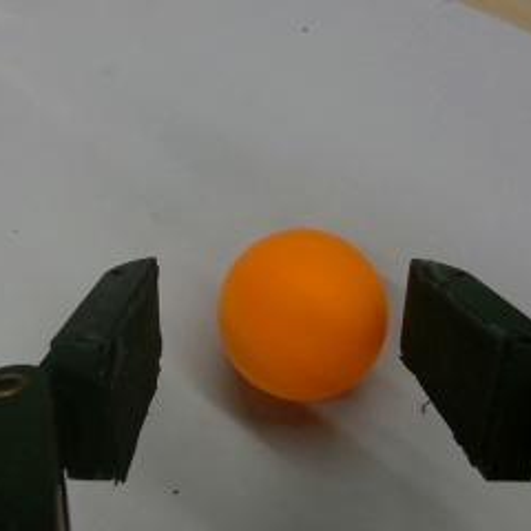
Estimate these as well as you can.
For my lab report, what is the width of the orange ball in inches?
1.4
